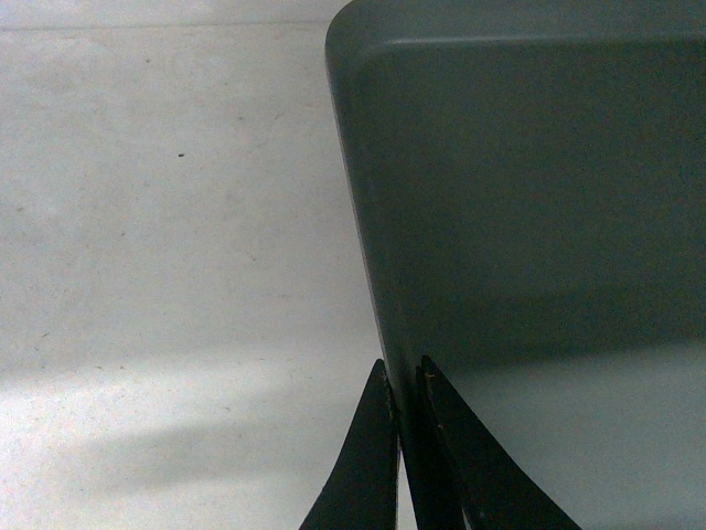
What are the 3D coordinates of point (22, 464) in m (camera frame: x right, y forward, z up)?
(-0.119, 0.156, -0.067)

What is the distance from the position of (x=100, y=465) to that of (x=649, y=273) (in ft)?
0.613

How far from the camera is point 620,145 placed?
15.1cm

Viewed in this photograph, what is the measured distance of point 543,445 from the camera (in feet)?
0.327

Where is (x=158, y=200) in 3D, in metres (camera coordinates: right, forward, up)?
(-0.099, 0.218, 0.036)

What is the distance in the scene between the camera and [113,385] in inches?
6.66

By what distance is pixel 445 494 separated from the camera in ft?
0.258

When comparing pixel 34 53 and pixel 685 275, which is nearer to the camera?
pixel 685 275

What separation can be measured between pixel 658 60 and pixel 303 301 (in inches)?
6.79

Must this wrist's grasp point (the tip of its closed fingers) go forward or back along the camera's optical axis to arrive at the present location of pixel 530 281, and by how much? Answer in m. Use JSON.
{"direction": "forward", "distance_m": 0.021}

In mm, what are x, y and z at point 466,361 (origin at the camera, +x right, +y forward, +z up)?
(26, 109, -22)

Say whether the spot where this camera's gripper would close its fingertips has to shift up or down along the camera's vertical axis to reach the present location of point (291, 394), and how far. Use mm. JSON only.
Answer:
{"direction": "down", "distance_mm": 24}

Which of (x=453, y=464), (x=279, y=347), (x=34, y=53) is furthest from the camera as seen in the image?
(x=34, y=53)

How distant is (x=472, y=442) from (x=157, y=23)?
31.0 cm

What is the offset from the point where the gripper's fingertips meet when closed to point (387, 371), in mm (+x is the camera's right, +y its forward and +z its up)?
(-3, -7, 2)

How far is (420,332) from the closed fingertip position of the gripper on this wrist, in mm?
16

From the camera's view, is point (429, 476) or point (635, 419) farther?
point (635, 419)

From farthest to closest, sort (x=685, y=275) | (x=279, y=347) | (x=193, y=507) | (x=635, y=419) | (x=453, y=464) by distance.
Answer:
1. (x=279, y=347)
2. (x=193, y=507)
3. (x=685, y=275)
4. (x=635, y=419)
5. (x=453, y=464)

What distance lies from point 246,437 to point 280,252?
3.17 inches

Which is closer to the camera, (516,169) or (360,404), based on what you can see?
(360,404)

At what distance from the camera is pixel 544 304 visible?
118 millimetres

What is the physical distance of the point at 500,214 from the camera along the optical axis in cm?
13.2

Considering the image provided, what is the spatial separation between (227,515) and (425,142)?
141mm

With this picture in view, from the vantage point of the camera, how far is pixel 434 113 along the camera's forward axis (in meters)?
0.152

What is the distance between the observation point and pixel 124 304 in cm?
18.7

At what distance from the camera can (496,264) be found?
123 millimetres

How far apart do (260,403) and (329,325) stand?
0.133ft
